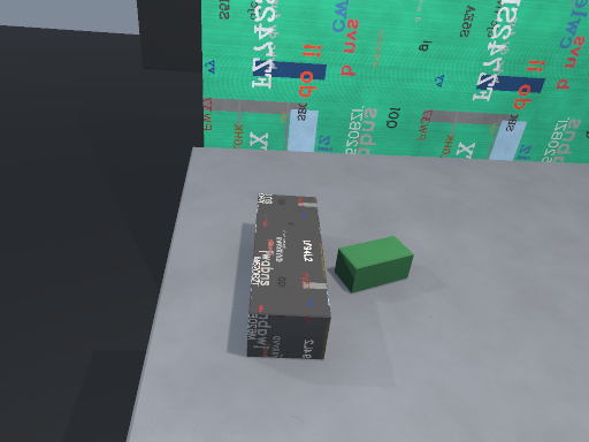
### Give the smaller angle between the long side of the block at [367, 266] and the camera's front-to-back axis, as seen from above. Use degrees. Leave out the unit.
61

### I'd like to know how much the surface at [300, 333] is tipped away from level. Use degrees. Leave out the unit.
90

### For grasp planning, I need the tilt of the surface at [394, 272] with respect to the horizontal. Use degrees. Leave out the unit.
90

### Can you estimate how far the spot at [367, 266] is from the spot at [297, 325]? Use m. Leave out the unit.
0.087

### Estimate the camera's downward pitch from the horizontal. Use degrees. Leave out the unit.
33

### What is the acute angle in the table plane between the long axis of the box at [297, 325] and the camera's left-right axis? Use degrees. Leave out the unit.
89

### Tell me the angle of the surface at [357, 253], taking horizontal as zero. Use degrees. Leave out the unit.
0

